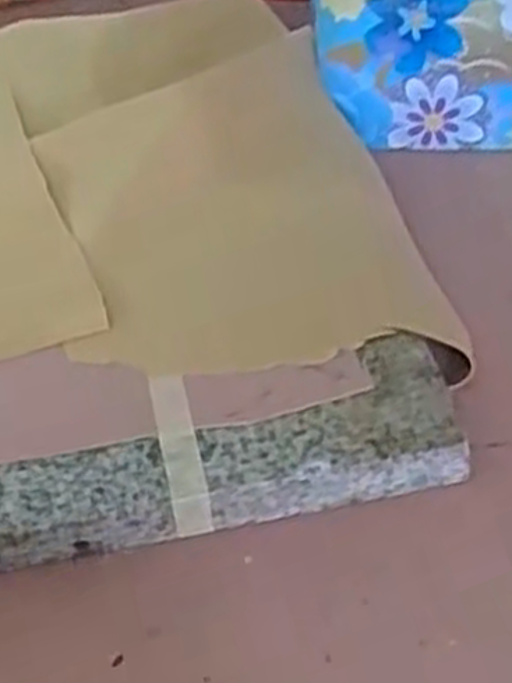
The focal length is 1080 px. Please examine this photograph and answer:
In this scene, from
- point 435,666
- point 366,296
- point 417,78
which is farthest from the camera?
point 417,78

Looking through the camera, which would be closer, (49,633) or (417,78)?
(49,633)

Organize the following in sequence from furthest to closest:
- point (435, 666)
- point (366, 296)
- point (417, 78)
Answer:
point (417, 78)
point (366, 296)
point (435, 666)

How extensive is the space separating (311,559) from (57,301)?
170mm

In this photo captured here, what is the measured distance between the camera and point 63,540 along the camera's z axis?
424 mm

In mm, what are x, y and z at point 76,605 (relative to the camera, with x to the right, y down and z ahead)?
(-70, 103, 416)

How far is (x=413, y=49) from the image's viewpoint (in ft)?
1.967

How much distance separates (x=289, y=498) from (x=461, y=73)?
0.283 m

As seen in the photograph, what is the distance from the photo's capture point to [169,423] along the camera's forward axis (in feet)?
1.482

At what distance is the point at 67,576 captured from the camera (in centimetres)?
42.9

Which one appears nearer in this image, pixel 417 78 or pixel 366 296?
pixel 366 296

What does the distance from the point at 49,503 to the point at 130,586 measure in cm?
4.5

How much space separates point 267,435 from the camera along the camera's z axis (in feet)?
1.467

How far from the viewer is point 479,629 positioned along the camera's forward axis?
399 mm

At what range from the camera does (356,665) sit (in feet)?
1.287

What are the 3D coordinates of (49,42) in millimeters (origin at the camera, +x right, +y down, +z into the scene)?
(-125, -181, 694)

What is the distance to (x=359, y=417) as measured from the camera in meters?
0.451

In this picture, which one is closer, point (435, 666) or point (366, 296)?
point (435, 666)

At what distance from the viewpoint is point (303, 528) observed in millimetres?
436

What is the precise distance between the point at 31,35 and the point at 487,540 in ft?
1.470

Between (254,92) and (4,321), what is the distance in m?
0.197

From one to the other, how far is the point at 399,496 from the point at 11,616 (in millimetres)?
163

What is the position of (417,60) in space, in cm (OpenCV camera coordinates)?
(8.8, -15.1, 60.3)
